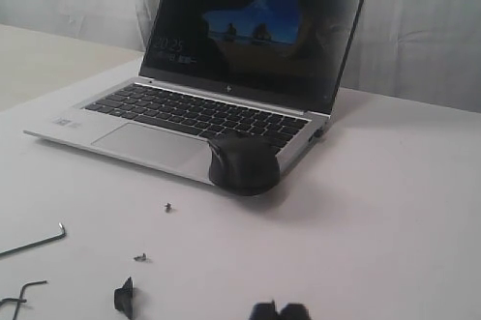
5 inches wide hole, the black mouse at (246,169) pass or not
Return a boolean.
true
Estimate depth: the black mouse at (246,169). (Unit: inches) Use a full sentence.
The depth of the black mouse at (246,169) is 17.6 inches.
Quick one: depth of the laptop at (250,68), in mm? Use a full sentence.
The camera is separated from the laptop at (250,68) by 656 millimeters.
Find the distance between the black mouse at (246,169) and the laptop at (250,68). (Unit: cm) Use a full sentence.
A straight line from the black mouse at (246,169) to the laptop at (250,68) would be 26.1 centimeters long.
